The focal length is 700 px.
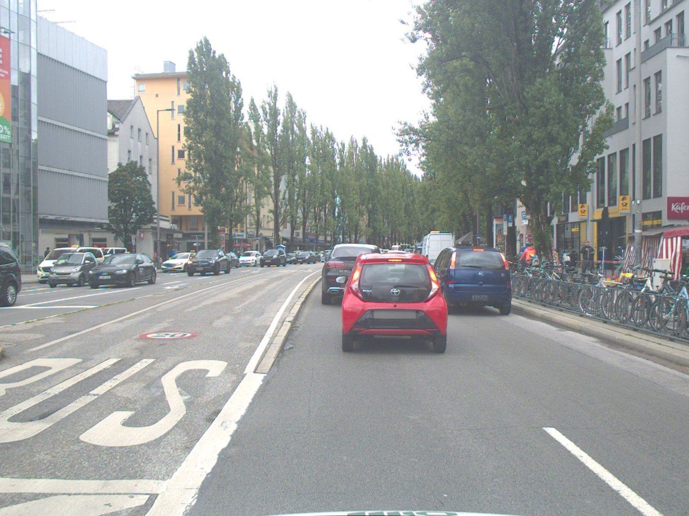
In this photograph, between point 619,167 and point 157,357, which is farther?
point 619,167

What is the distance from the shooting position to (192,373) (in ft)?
28.4

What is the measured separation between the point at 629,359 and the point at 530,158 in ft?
84.2

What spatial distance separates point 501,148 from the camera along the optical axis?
130 feet

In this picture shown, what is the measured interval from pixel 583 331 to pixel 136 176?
73359 millimetres

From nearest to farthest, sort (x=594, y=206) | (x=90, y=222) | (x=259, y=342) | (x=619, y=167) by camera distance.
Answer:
(x=259, y=342)
(x=619, y=167)
(x=594, y=206)
(x=90, y=222)

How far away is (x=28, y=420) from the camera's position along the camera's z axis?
6.40 m

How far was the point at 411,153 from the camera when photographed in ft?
129

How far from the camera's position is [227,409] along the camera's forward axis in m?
6.78

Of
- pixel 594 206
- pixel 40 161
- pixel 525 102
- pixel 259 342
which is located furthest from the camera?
pixel 40 161

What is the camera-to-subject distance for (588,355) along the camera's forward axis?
10.3 meters

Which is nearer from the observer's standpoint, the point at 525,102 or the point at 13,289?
the point at 13,289

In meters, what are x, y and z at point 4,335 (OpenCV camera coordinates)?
(-5.88, 1.28, 12.22)

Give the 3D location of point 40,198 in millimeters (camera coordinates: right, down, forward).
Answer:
(-25740, -4818, 59770)

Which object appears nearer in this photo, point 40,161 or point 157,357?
point 157,357

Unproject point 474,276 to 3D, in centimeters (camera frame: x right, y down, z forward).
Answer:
(303, 41, 1612)

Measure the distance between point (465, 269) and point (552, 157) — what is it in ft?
59.9

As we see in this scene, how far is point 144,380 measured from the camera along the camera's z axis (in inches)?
319

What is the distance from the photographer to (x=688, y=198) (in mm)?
39306

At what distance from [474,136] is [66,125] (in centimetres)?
4171

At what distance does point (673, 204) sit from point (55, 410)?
39.4 metres

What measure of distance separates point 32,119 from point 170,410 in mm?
48966

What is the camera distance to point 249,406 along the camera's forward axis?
22.8 feet
